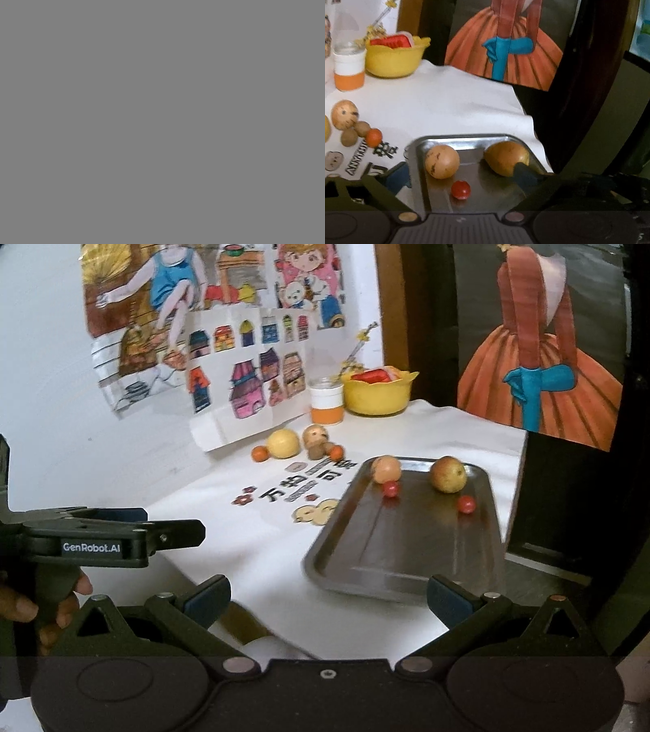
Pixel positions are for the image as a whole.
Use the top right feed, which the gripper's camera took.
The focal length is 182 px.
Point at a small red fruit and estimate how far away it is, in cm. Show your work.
Pixel: (461, 190)
Edge pixels: (450, 189), (470, 191)
Size in the image = √((470 − 450)² + (191 − 189)²) = 20 px
Physical size ≈ 2.5 cm
Depth = focal length × physical size / size in the image = 182 × 2.5 / 20 = 22.8 cm
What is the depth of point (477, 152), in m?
0.300
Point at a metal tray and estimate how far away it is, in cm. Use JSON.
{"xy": [533, 161], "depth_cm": 28.7}
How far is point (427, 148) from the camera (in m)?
0.277
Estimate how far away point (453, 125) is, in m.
0.354
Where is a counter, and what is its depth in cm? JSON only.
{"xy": [435, 102], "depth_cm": 41.4}
